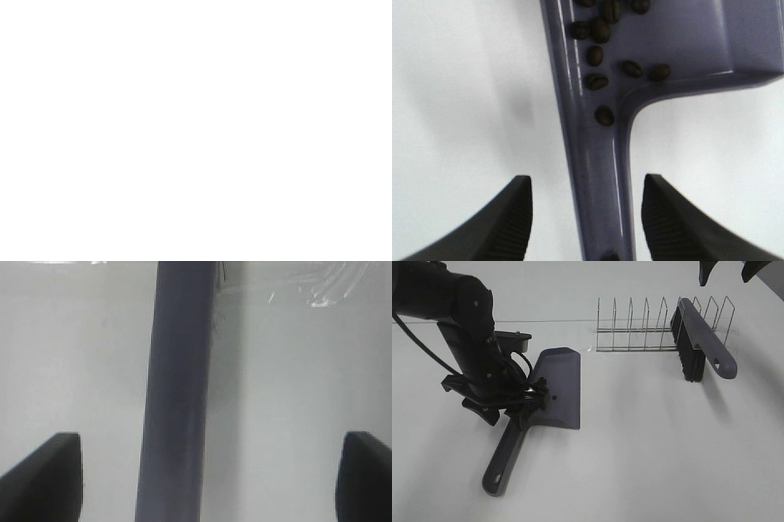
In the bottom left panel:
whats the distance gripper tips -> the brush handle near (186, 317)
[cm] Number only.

12.8

